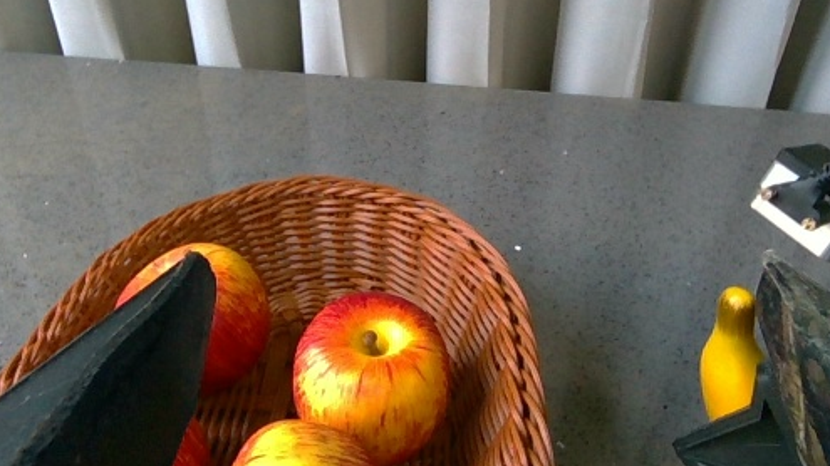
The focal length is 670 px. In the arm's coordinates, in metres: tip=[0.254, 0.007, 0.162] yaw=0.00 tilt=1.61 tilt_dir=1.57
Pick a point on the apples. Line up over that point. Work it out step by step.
Apples: at (371, 371)
Where the gripper would land: below the picture
Offset right in the picture ≈ -0.023 m
Offset up in the picture ≈ 0.120 m
Picture right, in the arm's axes = (cos(yaw), sin(yaw)) = (cos(0.00), sin(0.00)) = (1.000, 0.000)
Picture up, in the arm's axes = (-sin(yaw), cos(yaw)) = (0.000, 1.000)
Move = offset right × picture right + offset up × picture up = -0.023 × (1.000, 0.000) + 0.120 × (0.000, 1.000) = (-0.023, 0.120) m
New position = tip + move = (0.254, 0.007) + (-0.023, 0.120) = (0.231, 0.127) m
Distance to move = √((-0.023)² + 0.120²) = 0.122 m
Lined up before moving (within 0.02 m)? 0.122 ≥ 0.02, so no
